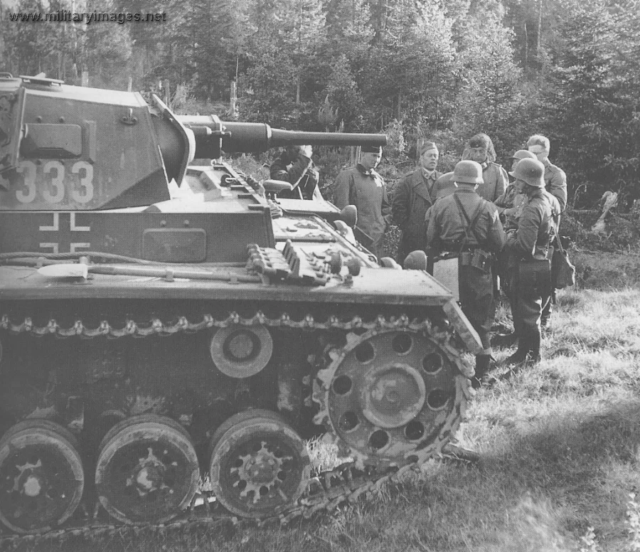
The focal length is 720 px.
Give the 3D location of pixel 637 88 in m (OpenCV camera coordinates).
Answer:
(7.28, -4.29, 16.59)

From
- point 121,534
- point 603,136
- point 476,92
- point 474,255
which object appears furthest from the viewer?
point 476,92

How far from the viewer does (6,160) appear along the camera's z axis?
4.83 metres

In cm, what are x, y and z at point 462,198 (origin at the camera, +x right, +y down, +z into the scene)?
(141, -76, 717)

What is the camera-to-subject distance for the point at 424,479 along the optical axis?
217 inches

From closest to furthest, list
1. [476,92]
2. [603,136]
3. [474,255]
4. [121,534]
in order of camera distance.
[121,534]
[474,255]
[603,136]
[476,92]

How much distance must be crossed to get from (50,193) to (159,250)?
844mm

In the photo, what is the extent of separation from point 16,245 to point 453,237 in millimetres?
4106

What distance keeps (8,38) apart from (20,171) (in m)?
1.84

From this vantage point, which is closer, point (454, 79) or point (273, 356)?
point (273, 356)

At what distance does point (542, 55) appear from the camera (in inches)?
920

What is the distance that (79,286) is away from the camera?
13.6 ft

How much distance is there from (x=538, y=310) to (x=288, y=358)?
11.8 feet

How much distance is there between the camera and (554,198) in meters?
7.74

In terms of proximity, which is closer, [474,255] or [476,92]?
[474,255]

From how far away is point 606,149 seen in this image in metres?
16.5

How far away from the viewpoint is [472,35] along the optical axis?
31578mm

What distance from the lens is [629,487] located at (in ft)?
17.5

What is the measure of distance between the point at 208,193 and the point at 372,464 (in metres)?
2.84

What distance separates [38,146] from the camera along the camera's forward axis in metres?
4.94

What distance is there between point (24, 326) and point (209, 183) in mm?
3209

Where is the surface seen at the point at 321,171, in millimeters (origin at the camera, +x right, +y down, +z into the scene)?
(34, -3300, 22938)

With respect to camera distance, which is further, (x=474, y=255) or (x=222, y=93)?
(x=222, y=93)
